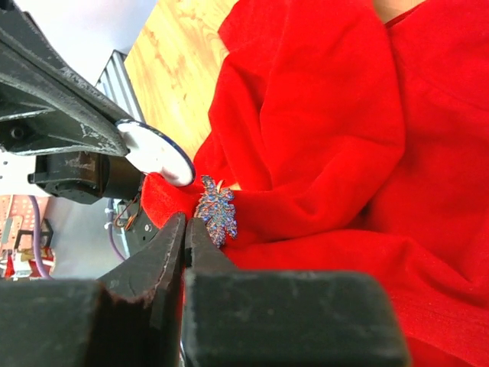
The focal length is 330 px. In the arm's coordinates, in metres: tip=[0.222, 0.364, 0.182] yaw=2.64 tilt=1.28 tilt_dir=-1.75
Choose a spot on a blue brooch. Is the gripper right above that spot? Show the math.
Blue brooch: at (215, 209)
Spot straight below the gripper: (299, 236)
Offset right in the image ≈ 0.007 m, after correcting for the viewing angle (in raw pixels, the point is left of the landing spot)
Offset up in the image ≈ 0.005 m
Image right, in the arm's axes = (cos(yaw), sin(yaw)) = (cos(2.64), sin(2.64)) = (-0.877, 0.481)
Image up, in the arm's axes = (-sin(yaw), cos(yaw)) = (-0.481, -0.877)
Move = offset right × image right + offset up × image up = 0.007 × (-0.877, 0.481) + 0.005 × (-0.481, -0.877) = (-0.009, -0.001) m
Goal = tip + move = (0.222, 0.364) + (-0.009, -0.001) = (0.213, 0.363) m
Distance to move = √((-0.009)² + (-0.001)²) = 0.009 m
Lined up (within 0.02 m)? 0.009 < 0.02, so yes
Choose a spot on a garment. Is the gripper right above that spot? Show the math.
Garment: at (366, 141)
Spot straight below the gripper: (299, 236)
Offset right in the image ≈ 0.034 m
Offset up in the image ≈ 0.068 m
Image right, in the arm's axes = (cos(yaw), sin(yaw)) = (cos(2.64), sin(2.64)) = (-0.877, 0.481)
Image up, in the arm's axes = (-sin(yaw), cos(yaw)) = (-0.481, -0.877)
Move = offset right × image right + offset up × image up = 0.034 × (-0.877, 0.481) + 0.068 × (-0.481, -0.877) = (-0.063, -0.043) m
Goal = tip + move = (0.222, 0.364) + (-0.063, -0.043) = (0.159, 0.321) m
Distance to move = √((-0.063)² + (-0.043)²) = 0.076 m
Lined up (within 0.02 m)? 0.076 ≥ 0.02, so no
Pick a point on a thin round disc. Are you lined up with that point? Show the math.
Thin round disc: at (157, 156)
Spot straight below the gripper: (299, 236)
Offset right in the image ≈ 0.002 m
Offset up in the image ≈ 0.026 m
Image right, in the arm's axes = (cos(yaw), sin(yaw)) = (cos(2.64), sin(2.64)) = (-0.877, 0.481)
Image up, in the arm's axes = (-sin(yaw), cos(yaw)) = (-0.481, -0.877)
Move = offset right × image right + offset up × image up = 0.002 × (-0.877, 0.481) + 0.026 × (-0.481, -0.877) = (-0.014, -0.022) m
Goal = tip + move = (0.222, 0.364) + (-0.014, -0.022) = (0.208, 0.342) m
Distance to move = √((-0.014)² + (-0.022)²) = 0.026 m
Lined up (within 0.02 m)? 0.026 ≥ 0.02, so no
